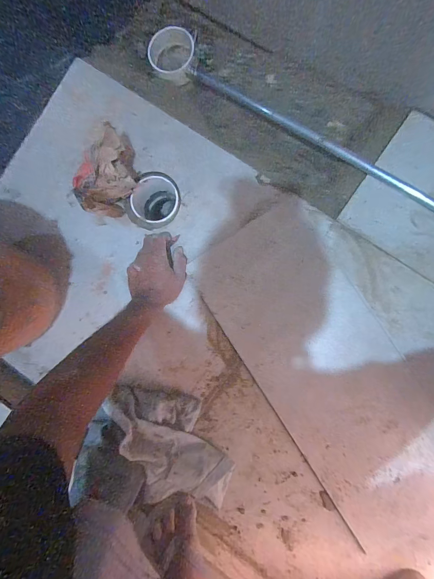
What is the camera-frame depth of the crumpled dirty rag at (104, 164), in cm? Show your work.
Edge pixels: (122, 132), (90, 212)
True size across the view: about 15.5 cm
Apparent size = sqrt((122 - 90)^2 + (212 - 132)^2) = 86 px
Focal length: about 290 px
Depth = focal length * true size / apparent size = 290 * 15.5 / 86 = 52.3 cm
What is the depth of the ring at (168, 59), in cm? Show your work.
Edge pixels: (176, 26), (176, 85)
True size across the view: about 12.4 cm
Apparent size = 85 - 26 = 59 px
Depth = focal length * true size / apparent size = 290 * 12.4 / 59 = 60.9 cm
